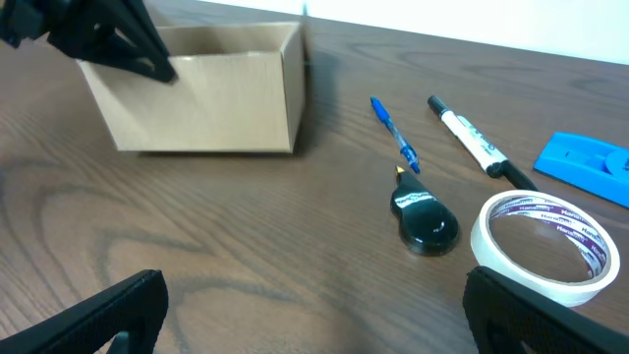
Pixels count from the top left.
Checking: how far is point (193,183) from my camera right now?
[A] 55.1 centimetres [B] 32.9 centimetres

B

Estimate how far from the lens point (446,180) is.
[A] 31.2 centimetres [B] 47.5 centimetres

A

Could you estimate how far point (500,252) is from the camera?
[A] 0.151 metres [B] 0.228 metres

B

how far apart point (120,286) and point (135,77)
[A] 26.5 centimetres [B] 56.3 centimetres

A

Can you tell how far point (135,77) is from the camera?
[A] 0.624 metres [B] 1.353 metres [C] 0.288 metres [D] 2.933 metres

C

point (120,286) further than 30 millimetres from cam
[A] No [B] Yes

B

